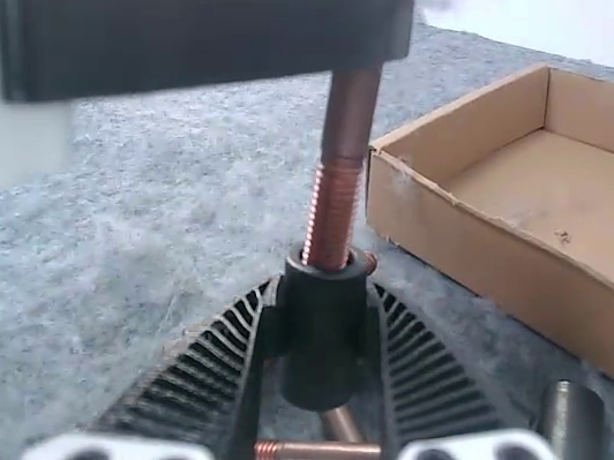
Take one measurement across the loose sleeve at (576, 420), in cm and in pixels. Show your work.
Physical size ≈ 1.8 cm
Edges: (544, 420), (604, 420)
Size in the image = 604 - 544 = 60 px
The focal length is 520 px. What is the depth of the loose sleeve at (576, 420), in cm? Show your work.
Depth = focal length × physical size / size in the image = 520 × 1.8 / 60 = 15.6 cm
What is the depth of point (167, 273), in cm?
22.8
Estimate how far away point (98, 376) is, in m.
0.18
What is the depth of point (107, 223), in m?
0.26
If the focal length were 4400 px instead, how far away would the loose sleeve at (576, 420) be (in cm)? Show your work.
Depth = focal length × physical size / size in the image = 4400 × 1.8 / 60 = 132.0 cm
